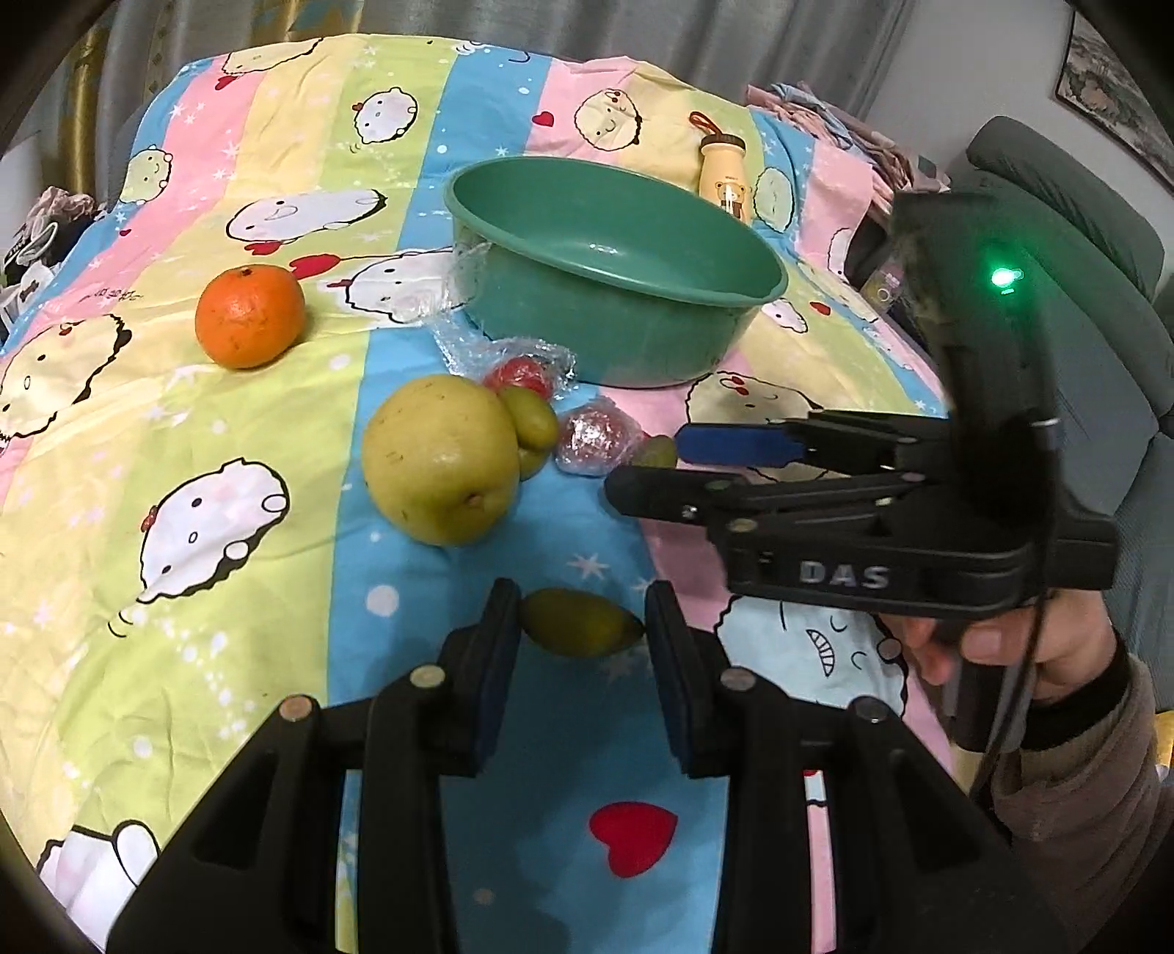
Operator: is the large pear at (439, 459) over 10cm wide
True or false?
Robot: false
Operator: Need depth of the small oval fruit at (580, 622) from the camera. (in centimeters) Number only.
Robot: 11.0
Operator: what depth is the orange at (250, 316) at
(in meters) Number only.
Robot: 0.160
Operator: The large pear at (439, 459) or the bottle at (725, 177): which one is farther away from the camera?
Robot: bottle
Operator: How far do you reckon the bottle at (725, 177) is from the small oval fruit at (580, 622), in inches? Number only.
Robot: 22.8
